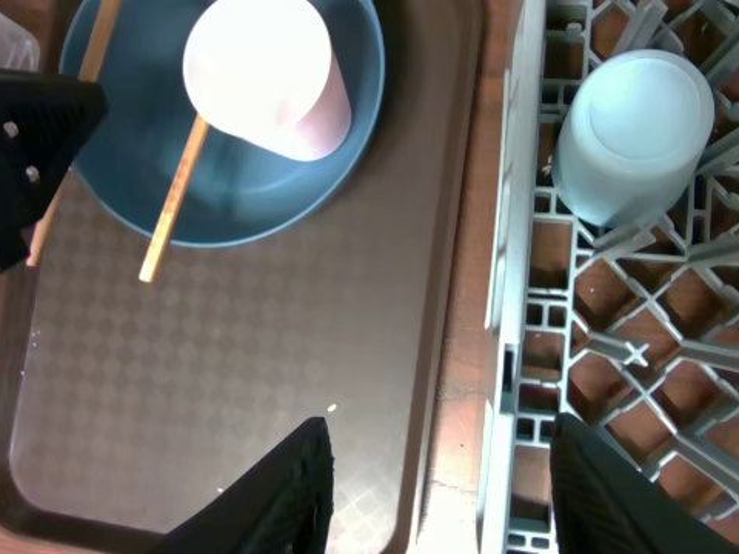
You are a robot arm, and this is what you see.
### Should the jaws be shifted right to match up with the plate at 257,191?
no

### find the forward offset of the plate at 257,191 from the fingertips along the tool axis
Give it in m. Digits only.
0.25

